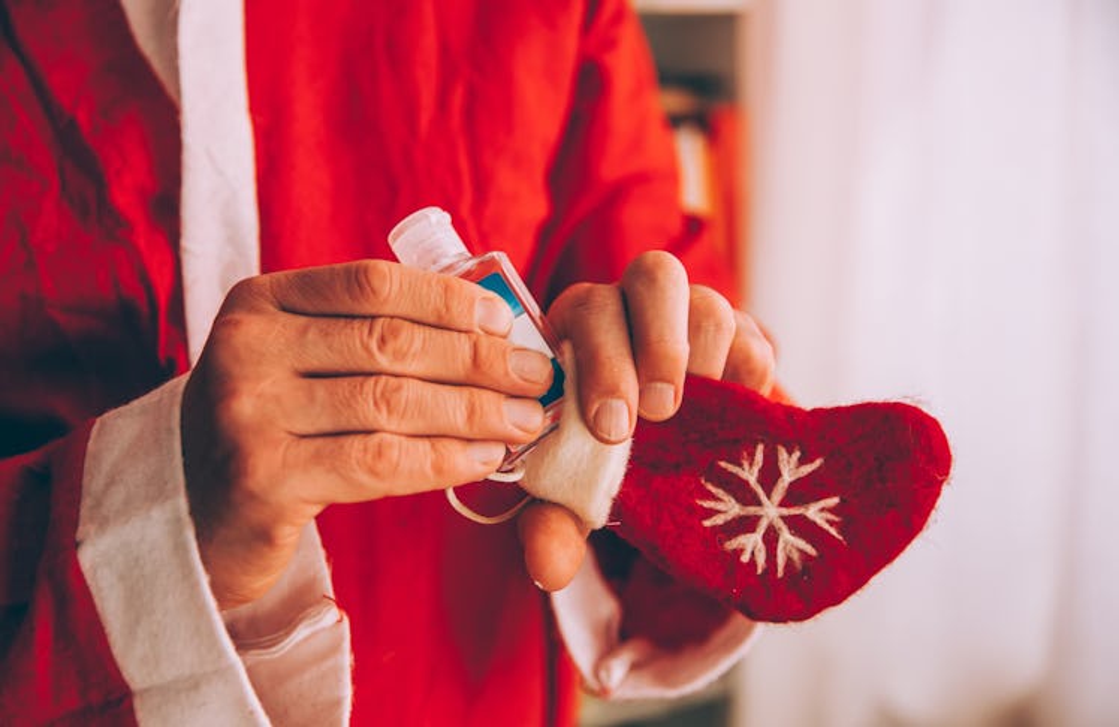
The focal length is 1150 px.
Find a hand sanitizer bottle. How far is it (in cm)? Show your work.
Pixel: (491, 275)
Endpoints: (419, 210), (560, 410)
Size in pixels = sqrt((560 - 419)**2 + (410 - 210)**2) = 245 px
Actual size ~ 8.1 cm
Depth = focal length * actual size / size in pixels = 1150 * 8.1 / 245 = 38.0 cm
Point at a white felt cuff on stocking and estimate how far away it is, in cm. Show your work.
Pixel: (576, 461)
Endpoints: (563, 344), (588, 527)
Size in pixels = sqrt((588 - 563)**2 + (527 - 344)**2) = 185 px
Actual size ~ 6.4 cm
Depth = focal length * actual size / size in pixels = 1150 * 6.4 / 185 = 39.8 cm
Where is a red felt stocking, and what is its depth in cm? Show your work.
Pixel: (756, 494)
Endpoints: (525, 485), (935, 500)
Size in pixels = sqrt((935 - 525)**2 + (500 - 485)**2) = 410 px
Actual size ~ 14.9 cm
Depth = focal length * actual size / size in pixels = 1150 * 14.9 / 410 = 41.8 cm
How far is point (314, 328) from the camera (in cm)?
34.6
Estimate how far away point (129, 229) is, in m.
0.403
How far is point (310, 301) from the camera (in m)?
0.350
